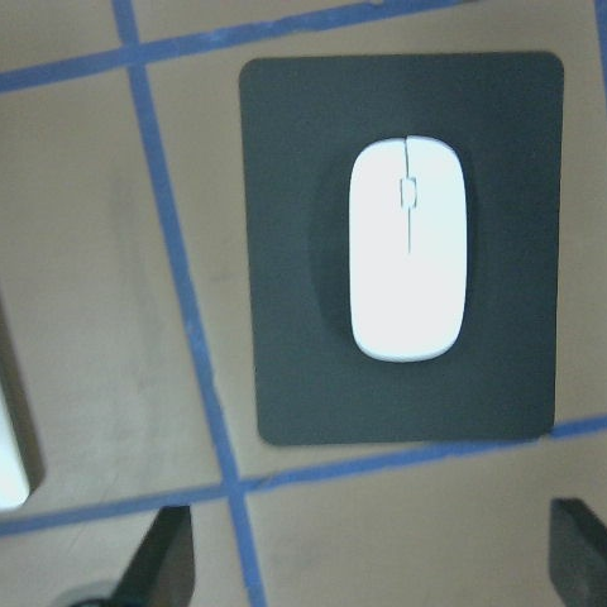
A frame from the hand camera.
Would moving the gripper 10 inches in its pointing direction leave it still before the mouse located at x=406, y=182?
no
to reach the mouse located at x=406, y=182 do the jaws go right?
yes
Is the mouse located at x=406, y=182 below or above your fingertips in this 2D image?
above
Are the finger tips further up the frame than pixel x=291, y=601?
yes
